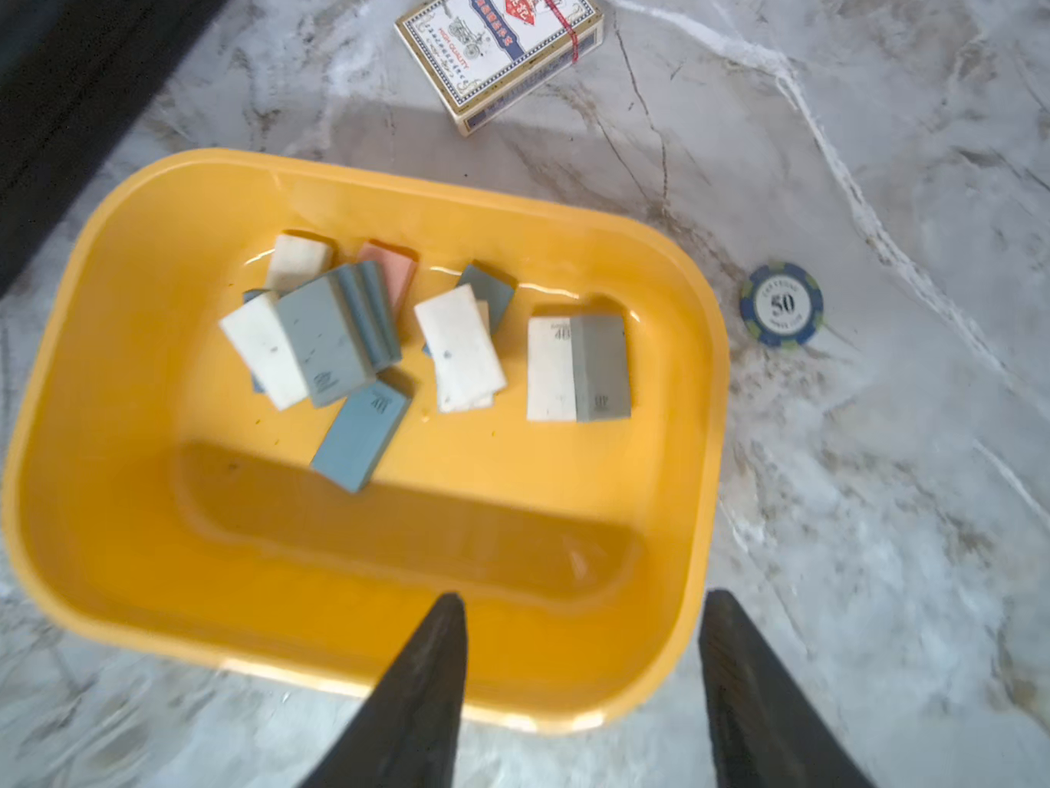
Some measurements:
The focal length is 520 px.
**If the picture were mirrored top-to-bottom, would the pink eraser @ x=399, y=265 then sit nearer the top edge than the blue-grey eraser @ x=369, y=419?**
no

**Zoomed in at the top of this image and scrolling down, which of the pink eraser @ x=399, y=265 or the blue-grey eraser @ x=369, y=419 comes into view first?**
the pink eraser

